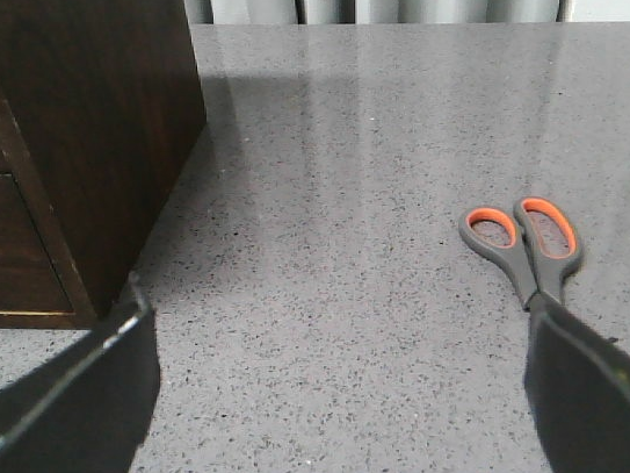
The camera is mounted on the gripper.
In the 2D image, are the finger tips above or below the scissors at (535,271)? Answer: below
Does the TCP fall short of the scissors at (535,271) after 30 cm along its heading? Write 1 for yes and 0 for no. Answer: 0
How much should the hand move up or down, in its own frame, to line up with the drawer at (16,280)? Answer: down by 9.0 cm
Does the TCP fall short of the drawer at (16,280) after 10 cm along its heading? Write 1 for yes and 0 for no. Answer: 1
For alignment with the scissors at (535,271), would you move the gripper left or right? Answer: right
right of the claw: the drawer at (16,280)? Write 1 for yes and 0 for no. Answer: 0
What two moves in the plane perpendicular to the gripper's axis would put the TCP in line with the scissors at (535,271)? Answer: right by 12.0 cm and down by 10.6 cm
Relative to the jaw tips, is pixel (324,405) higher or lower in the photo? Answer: lower
